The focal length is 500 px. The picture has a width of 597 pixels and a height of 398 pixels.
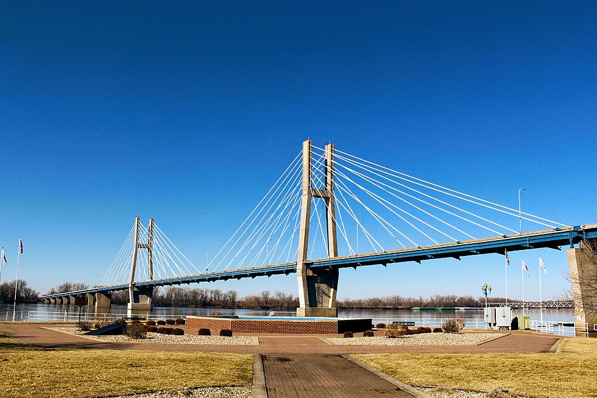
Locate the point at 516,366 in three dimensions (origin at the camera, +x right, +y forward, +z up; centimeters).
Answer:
(686, 1561, -526)

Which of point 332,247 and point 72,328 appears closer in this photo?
point 72,328

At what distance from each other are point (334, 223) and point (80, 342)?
34.9 m

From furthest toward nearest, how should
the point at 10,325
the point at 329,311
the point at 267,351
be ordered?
the point at 329,311
the point at 10,325
the point at 267,351

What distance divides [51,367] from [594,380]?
1452 centimetres

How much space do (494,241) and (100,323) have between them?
30.3 metres

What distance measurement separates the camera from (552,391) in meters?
11.8

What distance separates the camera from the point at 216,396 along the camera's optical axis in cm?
1111

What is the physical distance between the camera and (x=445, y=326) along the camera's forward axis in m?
32.3

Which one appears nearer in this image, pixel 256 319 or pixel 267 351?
pixel 267 351

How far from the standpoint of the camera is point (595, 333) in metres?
28.4

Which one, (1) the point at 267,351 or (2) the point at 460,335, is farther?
(2) the point at 460,335

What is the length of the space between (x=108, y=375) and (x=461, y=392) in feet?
29.0

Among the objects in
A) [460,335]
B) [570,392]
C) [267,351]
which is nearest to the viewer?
[570,392]

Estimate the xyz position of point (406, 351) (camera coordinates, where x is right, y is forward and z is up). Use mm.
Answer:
(4643, 21328, -6540)

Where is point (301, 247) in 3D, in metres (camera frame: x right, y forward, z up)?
(0.36, 52.69, -5.10)

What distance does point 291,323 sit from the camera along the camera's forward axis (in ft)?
107

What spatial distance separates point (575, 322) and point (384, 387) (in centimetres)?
2121

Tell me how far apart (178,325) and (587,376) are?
32073mm

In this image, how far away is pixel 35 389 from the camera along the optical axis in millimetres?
10852

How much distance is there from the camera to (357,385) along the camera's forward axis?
12961 mm

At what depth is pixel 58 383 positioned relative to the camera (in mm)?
11578

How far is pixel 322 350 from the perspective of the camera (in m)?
22.0
